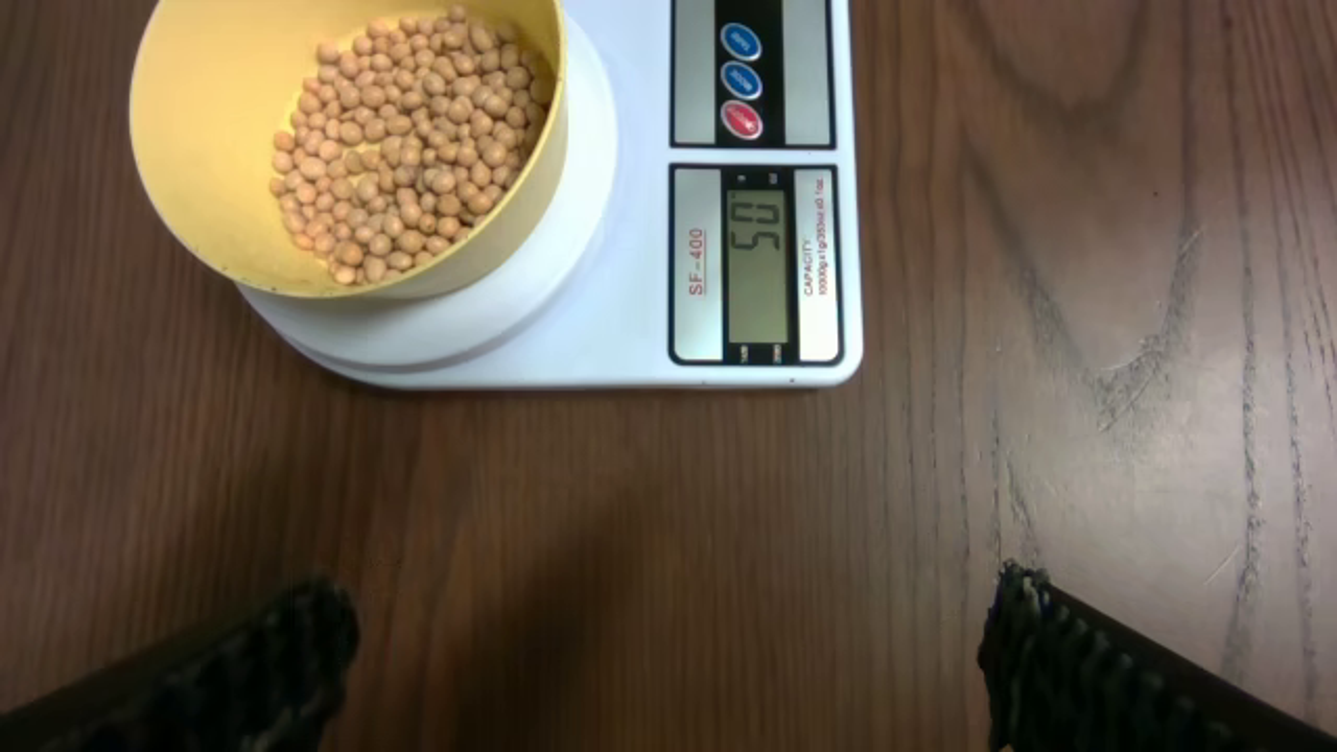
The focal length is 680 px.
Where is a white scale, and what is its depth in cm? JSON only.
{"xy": [608, 314], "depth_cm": 21.5}
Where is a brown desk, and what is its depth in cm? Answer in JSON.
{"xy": [629, 525], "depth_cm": 22.0}
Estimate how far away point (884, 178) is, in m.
0.23
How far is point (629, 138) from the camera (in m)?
0.23
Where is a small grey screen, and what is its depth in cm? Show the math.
Location: (757, 260)
Opposite edges: (728, 267), (788, 267)
Size in pixels = 788 - 728 = 60 px
Physical size ≈ 1.9 cm
Depth = focal length · physical size / size in pixels = 680 · 1.9 / 60 = 21.5 cm
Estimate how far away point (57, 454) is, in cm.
25.6
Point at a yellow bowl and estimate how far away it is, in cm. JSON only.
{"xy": [199, 199], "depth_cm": 18.4}
